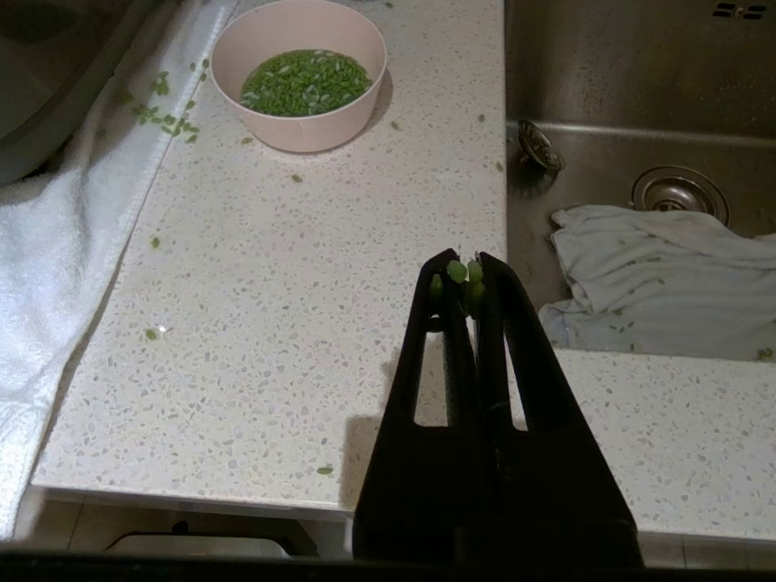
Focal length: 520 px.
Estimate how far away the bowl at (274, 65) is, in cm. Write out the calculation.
Real size ≈ 12.3 cm
Endpoints: (215, 47), (376, 97)
Size in the image = √((376 - 215)² + (97 - 47)²) = 169 px
Distance = focal length × real size / size in the image = 520 × 12.3 / 169 = 37.8 cm
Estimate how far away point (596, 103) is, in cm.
64.6
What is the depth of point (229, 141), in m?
0.390
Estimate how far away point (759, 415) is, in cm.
29.8
